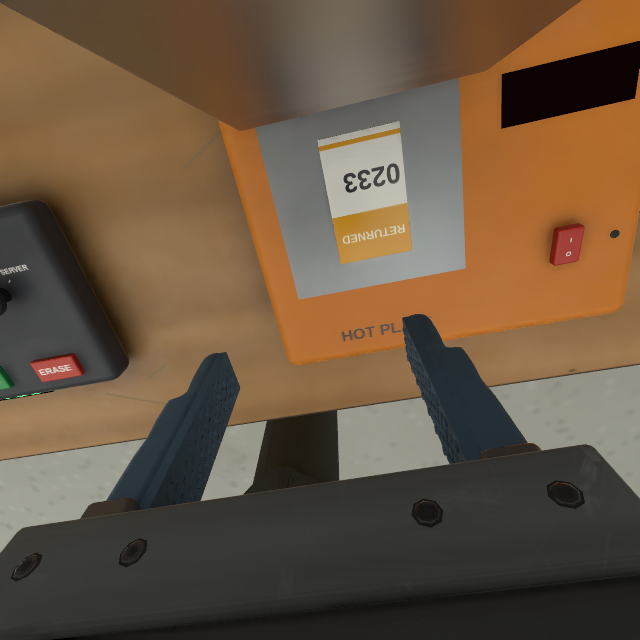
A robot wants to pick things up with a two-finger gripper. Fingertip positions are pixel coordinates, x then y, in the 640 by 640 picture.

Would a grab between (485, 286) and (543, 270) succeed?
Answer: No

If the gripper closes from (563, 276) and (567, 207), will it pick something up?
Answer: Yes

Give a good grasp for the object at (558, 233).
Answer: [[534, 249], [593, 238]]

